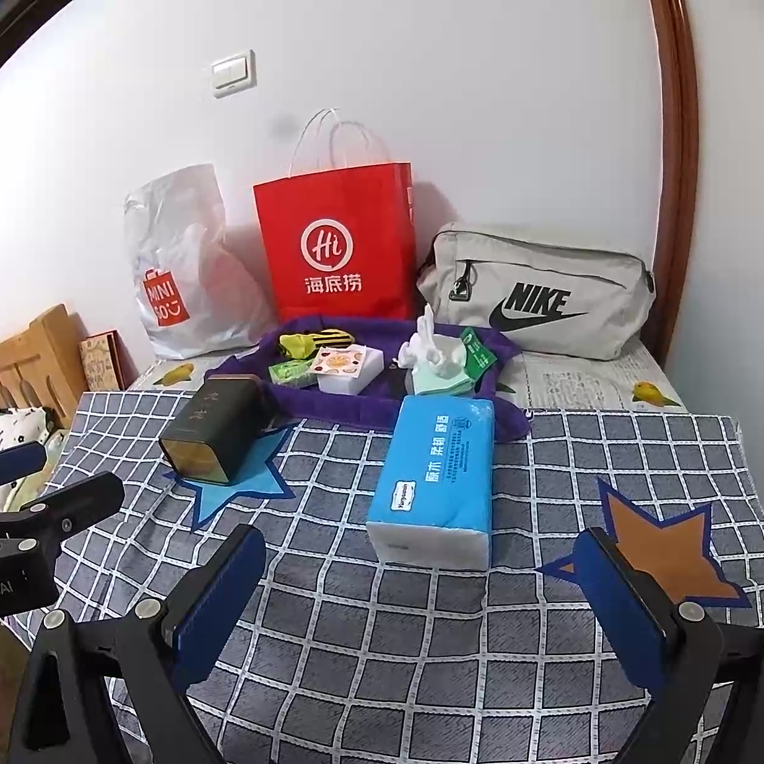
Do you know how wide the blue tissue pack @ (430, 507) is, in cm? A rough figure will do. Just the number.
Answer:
9
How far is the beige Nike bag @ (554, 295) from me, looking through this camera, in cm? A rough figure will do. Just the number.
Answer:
50
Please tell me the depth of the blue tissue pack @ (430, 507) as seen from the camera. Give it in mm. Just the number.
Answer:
266
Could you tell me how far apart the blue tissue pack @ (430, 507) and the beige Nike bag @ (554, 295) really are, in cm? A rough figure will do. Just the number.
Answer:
39
